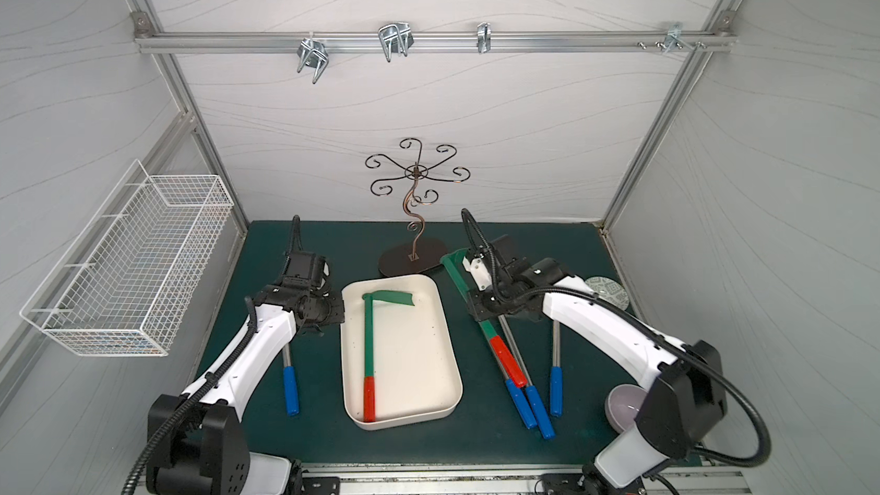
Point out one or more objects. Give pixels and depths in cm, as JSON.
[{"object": "white wire basket", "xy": [161, 233], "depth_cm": 77.7}, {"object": "metal jewelry tree stand", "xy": [415, 171], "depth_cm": 90.9}]
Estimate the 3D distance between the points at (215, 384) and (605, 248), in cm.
113.5
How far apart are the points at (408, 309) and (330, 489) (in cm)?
44.6
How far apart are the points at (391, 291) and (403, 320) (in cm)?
8.9
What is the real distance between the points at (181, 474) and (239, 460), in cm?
6.1
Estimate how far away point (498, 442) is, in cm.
83.4
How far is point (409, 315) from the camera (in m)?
1.02
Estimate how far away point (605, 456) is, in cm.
63.8
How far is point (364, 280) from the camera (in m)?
1.00
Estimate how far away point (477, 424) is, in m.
0.84
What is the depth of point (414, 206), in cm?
98.2
